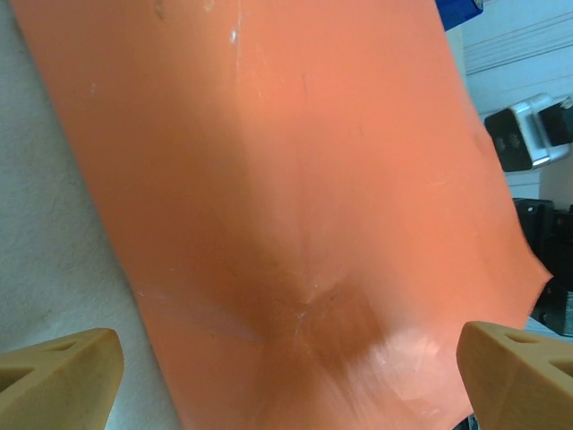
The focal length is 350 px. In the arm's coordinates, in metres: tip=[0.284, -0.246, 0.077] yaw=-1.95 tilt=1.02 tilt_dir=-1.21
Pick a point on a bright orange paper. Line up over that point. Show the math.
Bright orange paper: pixel (265, 230)
Going straight down, the gripper lands at: (266, 336)
Offset right in the image ≈ -0.009 m
Offset up in the image ≈ 0.029 m
Image right, in the arm's axes = (cos(yaw), sin(yaw)) = (cos(-1.95), sin(-1.95)) = (-0.370, -0.929)
Image up, in the arm's axes = (-sin(yaw), cos(yaw)) = (0.929, -0.370)
Move = offset right · image right + offset up · image up = -0.009 · (-0.370, -0.929) + 0.029 · (0.929, -0.370) = (0.030, -0.002) m
Target = tip + move = (0.284, -0.246) + (0.030, -0.002) = (0.314, -0.248) m
Distance to move = √(0.030² + (-0.002)²) = 0.030 m
Lined up before moving (within 0.02 m)? 0.030 ≥ 0.02, so no
